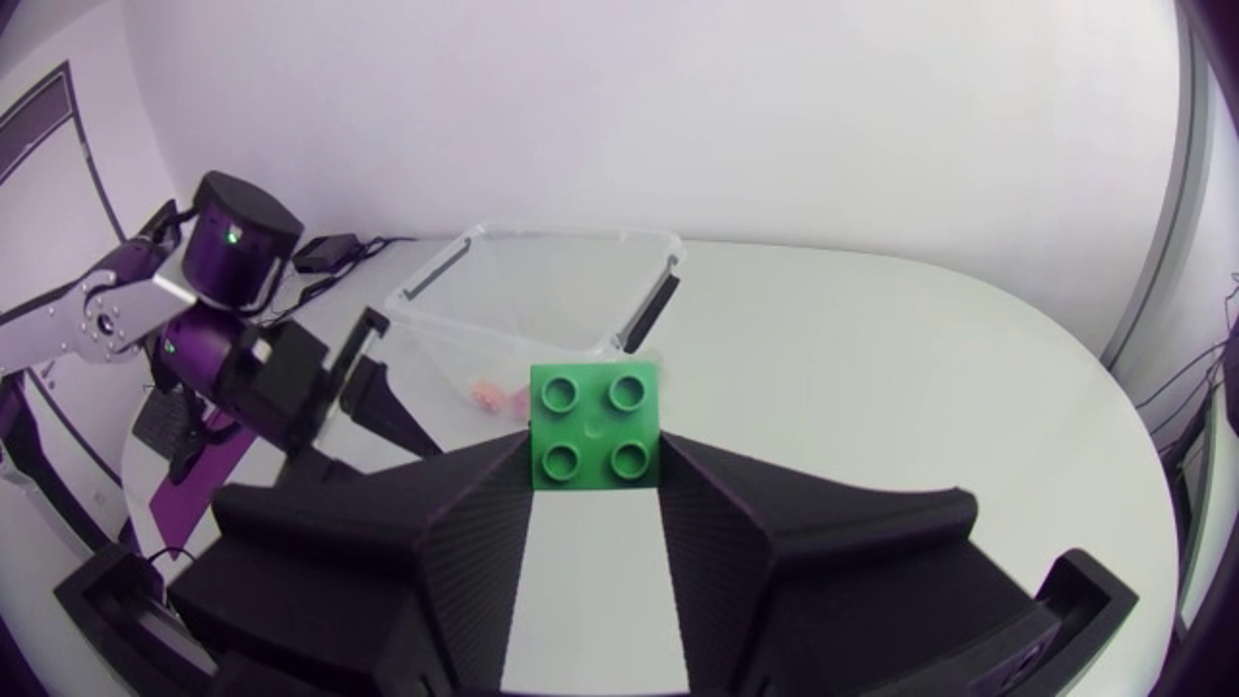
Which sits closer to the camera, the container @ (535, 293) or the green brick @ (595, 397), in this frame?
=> I'd say the green brick.
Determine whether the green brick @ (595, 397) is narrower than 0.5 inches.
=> No.
